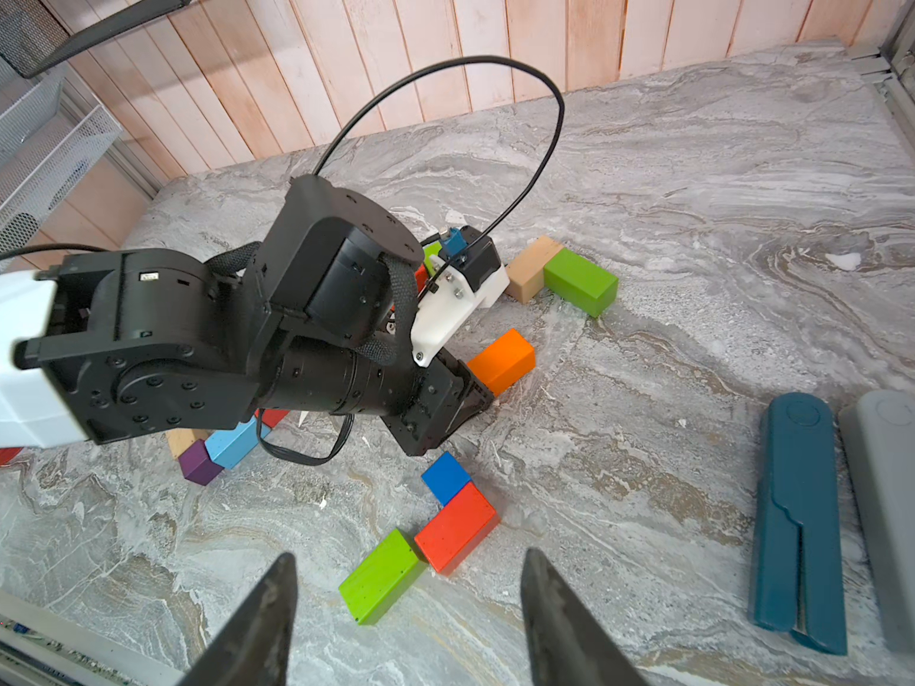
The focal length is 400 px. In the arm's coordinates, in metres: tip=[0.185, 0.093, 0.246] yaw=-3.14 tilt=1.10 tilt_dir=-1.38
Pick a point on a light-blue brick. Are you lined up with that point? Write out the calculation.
Light-blue brick: pixel (236, 443)
Where the gripper would land, going straight down: (526, 620)
Gap right in the image ≈ -0.268 m
Gap up in the image ≈ 0.143 m
Image right, in the arm's axes = (cos(yaw), sin(yaw)) = (cos(-3.14), sin(-3.14)) = (-1.000, -0.002)
Image up, in the arm's axes = (-sin(yaw), cos(yaw)) = (0.002, -1.000)
Move = gap right * image right + gap up * image up = -0.268 * (-1.000, -0.002) + 0.143 * (0.002, -1.000) = (0.268, -0.142) m
Target = tip + move = (0.185, 0.093) + (0.268, -0.142) = (0.453, -0.049) m
Length of the move = sqrt(0.268^2 + (-0.142)^2) = 0.303 m
Lined up (within 0.02 m)? 0.303 >= 0.02, so no
